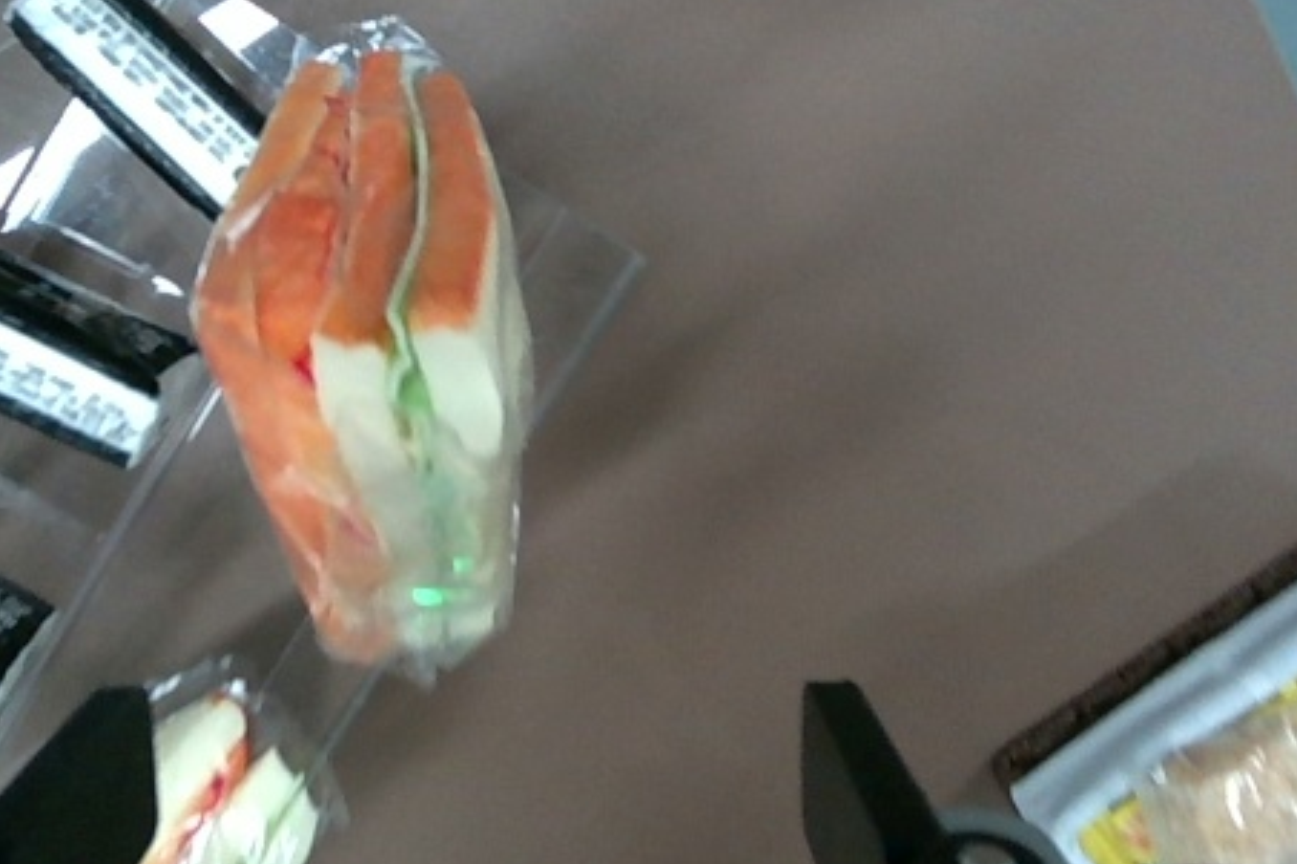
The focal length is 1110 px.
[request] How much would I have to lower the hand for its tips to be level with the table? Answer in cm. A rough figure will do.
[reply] Roughly 28 cm.
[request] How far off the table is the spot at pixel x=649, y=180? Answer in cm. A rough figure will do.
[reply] Roughly 0 cm.
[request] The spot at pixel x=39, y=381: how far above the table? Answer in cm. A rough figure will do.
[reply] Roughly 14 cm.
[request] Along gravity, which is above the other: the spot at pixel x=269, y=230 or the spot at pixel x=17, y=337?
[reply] The spot at pixel x=269, y=230.
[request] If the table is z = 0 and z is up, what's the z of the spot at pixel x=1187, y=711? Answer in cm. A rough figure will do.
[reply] Roughly 5 cm.
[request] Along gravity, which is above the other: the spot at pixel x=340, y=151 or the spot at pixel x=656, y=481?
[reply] The spot at pixel x=340, y=151.
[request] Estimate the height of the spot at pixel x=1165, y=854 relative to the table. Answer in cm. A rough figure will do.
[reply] Roughly 6 cm.
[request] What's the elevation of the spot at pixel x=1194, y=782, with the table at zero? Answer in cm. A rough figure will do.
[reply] Roughly 7 cm.
